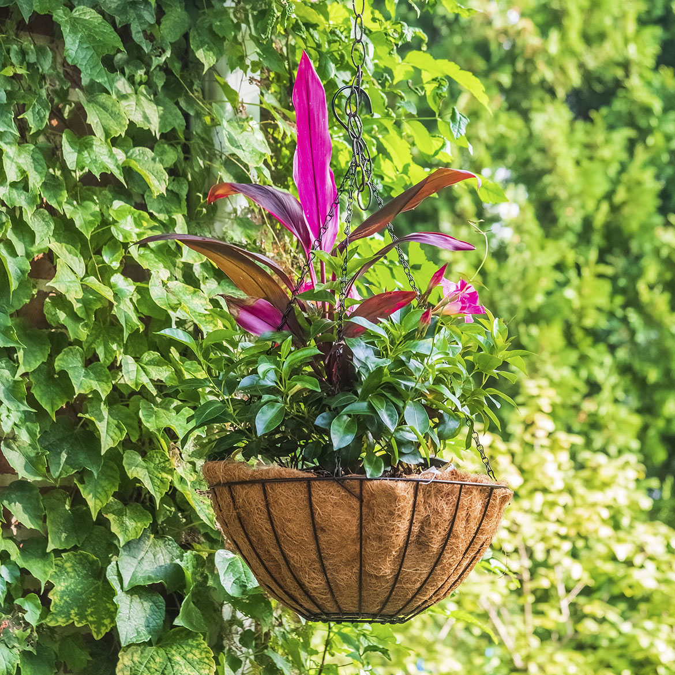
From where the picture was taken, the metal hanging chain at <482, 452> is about 1.37 m away.
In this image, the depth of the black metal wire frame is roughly 1.31 m.
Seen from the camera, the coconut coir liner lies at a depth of 1.23 m.
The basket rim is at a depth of 1.22 m.
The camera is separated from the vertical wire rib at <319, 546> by 1.24 m.
